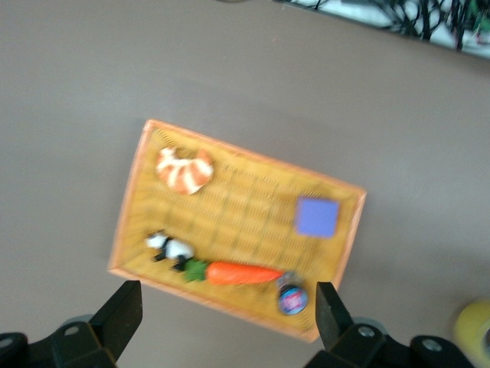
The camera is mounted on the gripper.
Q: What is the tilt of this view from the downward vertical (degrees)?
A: ~5 deg.
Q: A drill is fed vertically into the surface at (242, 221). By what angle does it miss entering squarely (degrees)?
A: ~1 deg.
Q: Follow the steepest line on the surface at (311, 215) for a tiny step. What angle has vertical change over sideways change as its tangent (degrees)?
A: ~4 deg.
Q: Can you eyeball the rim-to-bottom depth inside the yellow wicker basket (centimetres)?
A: ~6.1 centimetres.
